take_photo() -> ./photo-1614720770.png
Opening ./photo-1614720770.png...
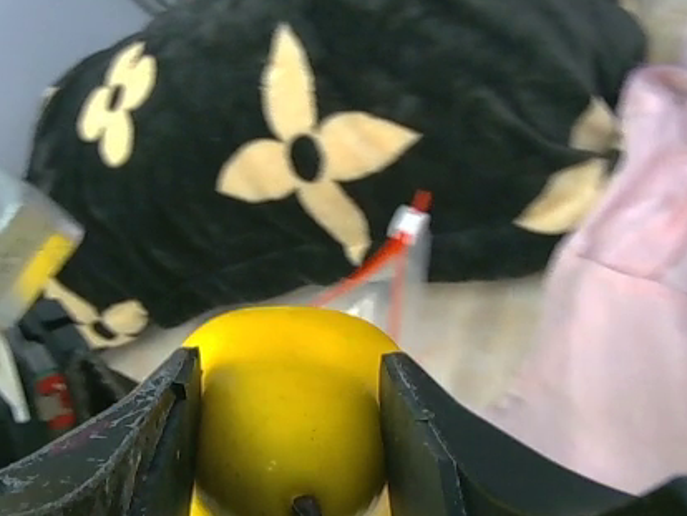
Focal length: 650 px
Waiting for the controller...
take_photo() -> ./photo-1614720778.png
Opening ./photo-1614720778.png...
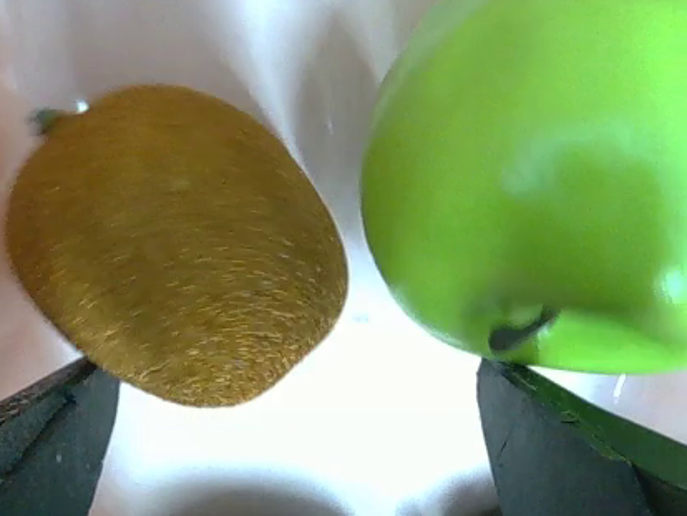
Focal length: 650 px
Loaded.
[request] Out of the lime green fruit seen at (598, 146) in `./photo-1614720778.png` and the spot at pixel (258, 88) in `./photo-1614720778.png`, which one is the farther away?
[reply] spot at pixel (258, 88) in `./photo-1614720778.png`
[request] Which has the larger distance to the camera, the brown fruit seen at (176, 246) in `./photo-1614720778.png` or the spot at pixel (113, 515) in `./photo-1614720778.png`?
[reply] spot at pixel (113, 515) in `./photo-1614720778.png`
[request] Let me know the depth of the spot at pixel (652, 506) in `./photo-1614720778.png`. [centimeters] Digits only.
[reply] 8
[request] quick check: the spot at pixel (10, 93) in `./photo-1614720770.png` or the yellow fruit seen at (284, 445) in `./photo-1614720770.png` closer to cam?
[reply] yellow fruit seen at (284, 445) in `./photo-1614720770.png`
